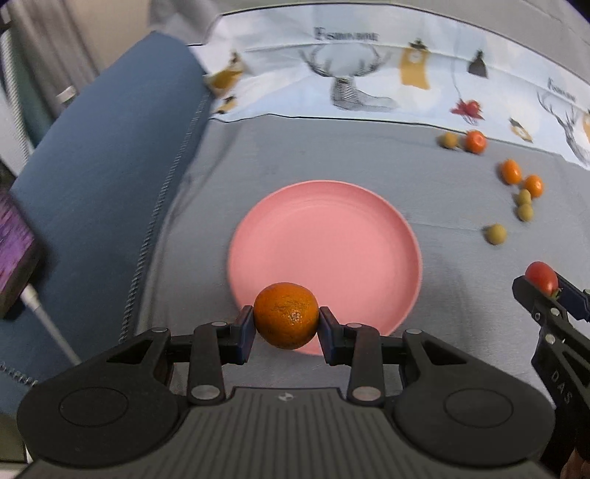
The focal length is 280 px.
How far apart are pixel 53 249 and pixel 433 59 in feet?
2.269

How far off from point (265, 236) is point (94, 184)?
0.642ft

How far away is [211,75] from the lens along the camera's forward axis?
406 millimetres

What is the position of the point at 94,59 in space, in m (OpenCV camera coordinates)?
(-0.640, -0.614, 0.567)

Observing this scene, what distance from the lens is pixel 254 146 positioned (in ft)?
1.290

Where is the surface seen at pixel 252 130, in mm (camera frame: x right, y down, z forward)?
(-59, -185, 411)

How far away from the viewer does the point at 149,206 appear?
29.8 centimetres

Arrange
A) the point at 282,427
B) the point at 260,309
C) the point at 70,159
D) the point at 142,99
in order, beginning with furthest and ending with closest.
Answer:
the point at 142,99 > the point at 70,159 > the point at 260,309 > the point at 282,427

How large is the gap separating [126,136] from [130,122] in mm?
25

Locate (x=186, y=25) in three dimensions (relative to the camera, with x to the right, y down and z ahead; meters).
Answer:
(-0.196, -0.422, 0.371)

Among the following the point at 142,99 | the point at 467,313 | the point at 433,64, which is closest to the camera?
the point at 467,313

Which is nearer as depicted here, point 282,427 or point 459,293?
point 282,427

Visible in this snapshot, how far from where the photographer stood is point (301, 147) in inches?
15.27

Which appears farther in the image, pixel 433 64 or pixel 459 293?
pixel 433 64

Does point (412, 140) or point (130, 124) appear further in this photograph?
point (412, 140)

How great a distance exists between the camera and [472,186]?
0.336 m

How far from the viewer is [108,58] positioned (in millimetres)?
606

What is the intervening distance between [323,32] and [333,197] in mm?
376

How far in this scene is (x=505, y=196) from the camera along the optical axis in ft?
1.059

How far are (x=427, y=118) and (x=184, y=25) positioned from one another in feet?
1.612

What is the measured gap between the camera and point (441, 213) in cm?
31.9

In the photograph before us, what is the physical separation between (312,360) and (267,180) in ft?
0.763

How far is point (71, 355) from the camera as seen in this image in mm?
139
